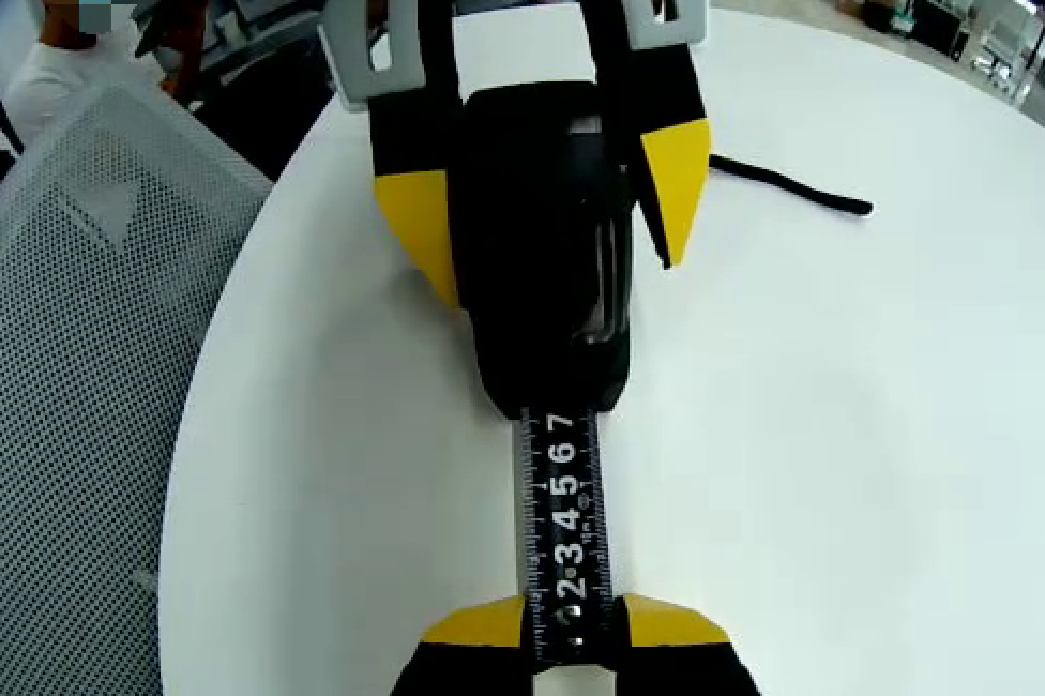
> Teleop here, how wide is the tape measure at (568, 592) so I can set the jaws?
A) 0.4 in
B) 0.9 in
B
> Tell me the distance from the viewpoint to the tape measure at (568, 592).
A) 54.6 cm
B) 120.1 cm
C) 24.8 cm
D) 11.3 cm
D
